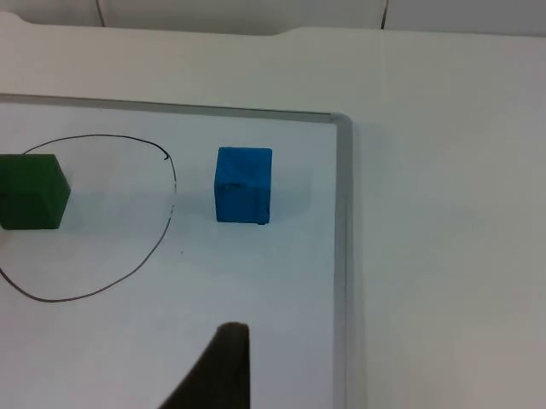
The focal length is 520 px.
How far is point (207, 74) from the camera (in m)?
0.641
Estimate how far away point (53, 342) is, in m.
0.407
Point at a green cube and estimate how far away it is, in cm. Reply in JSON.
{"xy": [32, 192], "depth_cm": 44.0}
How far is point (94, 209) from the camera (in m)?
0.496
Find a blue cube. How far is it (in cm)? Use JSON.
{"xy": [245, 185], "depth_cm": 44.8}
